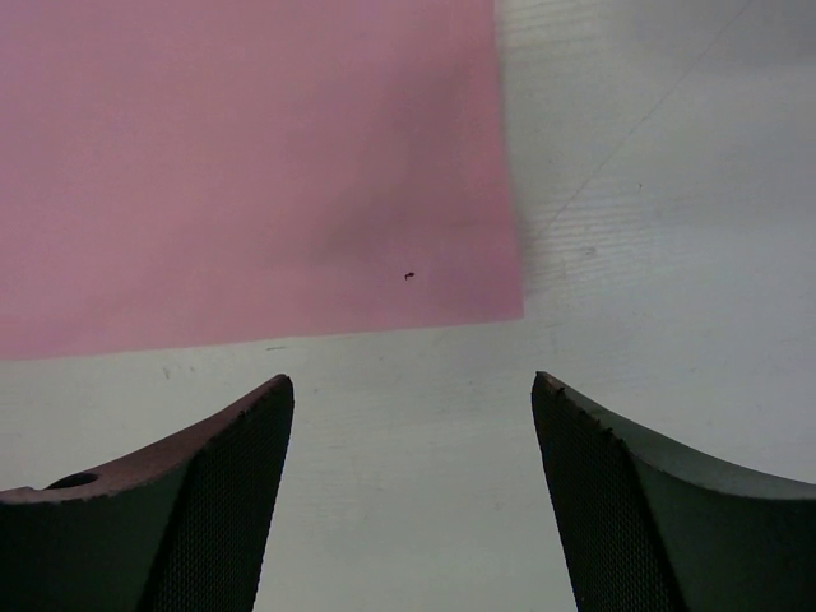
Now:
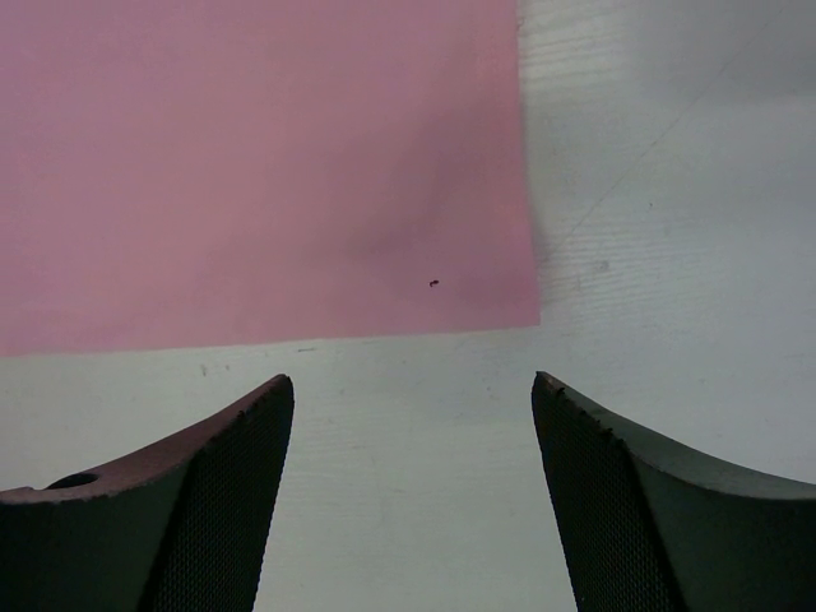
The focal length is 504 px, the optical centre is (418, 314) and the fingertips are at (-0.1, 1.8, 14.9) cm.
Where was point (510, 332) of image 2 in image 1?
[492, 324]
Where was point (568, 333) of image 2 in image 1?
[553, 323]
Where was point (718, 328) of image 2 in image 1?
[710, 316]
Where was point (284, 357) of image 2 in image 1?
[253, 357]
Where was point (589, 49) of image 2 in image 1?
[573, 13]
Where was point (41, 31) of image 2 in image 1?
out of view
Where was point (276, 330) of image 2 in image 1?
[241, 329]
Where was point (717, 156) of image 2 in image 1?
[711, 132]
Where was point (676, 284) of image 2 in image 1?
[666, 271]
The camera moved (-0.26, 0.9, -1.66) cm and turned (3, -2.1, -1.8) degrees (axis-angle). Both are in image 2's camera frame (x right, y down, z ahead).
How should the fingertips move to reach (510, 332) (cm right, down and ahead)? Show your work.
In image 1: (492, 324)
Lens distortion: small
With the camera's turn undone = (492, 324) rotated by (-3, 2.1, 1.8) degrees = (510, 353)
Parallax in y = 353 - 332 = 21 px
Pixels from centre = 353 - 314 = 39 px
Depth = (focal length * move down - pixels from centre * move ahead) / parallax = (504 * 0.9 - 39 * (-1.66)) / 21 = (453.6 - (-64.74)) / 21 = 518.34 / 21 = 24.7 cm
Right of the camera = (x - centre x) * depth / focal length = (510 - 418) * 24.7 / 504 = 4.5 cm
Down from the camera = (y - centre y) * depth / focal length = (332 - 314) * 24.7 / 504 = 0.9 cm
Offset = (right, down, depth) - fingertips = (4.5, 0.9, 24.7) - (-0.1, 1.8, 14.9) = (4.6, -0.9, 9.8) cm
Between the fingers? no
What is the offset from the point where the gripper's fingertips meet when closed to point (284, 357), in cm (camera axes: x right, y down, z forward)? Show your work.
In image 1: (253, 357)
Lens distortion: small
With the camera's turn undone = (253, 357) rotated by (-3, 2.1, 1.8) degrees = (271, 378)
Parallax in y = 378 - 357 = 21 px
Pixels from centre = 378 - 314 = 64 px
Depth = (focal length * move down - pixels from centre * move ahead) / parallax = (504 * 0.9 - 64 * (-1.66)) / 21 = (453.6 - (-106.24)) / 21 = 559.84 / 21 = 26.7 cm
Right of the camera = (x - centre x) * depth / focal length = (284 - 418) * 26.7 / 504 = -7.1 cm
Down from the camera = (y - centre y) * depth / focal length = (357 - 314) * 26.7 / 504 = 2.3 cm
Offset = (right, down, depth) - fingertips = (-7.1, 2.3, 26.7) - (-0.1, 1.8, 14.9) = (-7.0, 0.5, 11.8) cm
Between the fingers? no
